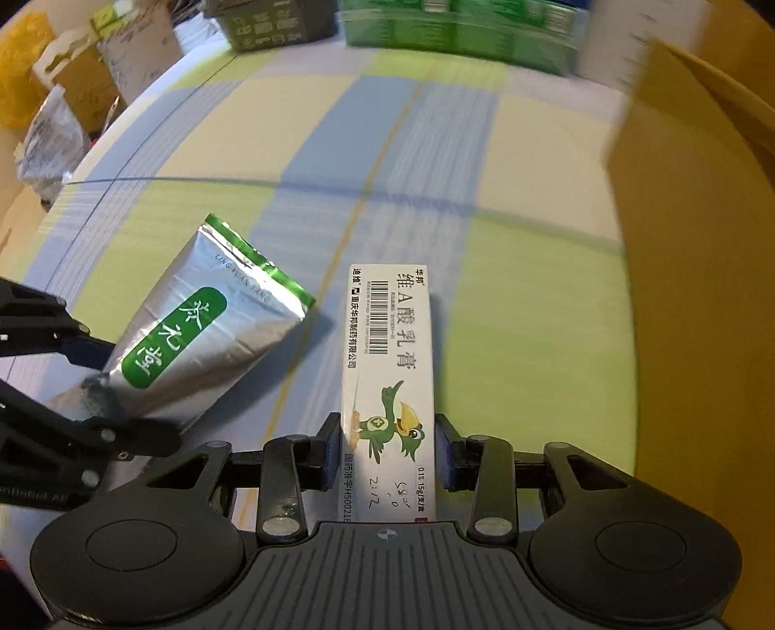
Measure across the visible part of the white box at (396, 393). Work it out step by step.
Physical size: about 3.3 cm
Endpoints: (342, 393), (432, 394)
Size in the image = sqrt((432 - 342)^2 + (394 - 393)^2) = 90 px
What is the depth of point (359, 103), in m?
0.283
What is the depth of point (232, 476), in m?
0.085
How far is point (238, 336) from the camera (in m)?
0.154
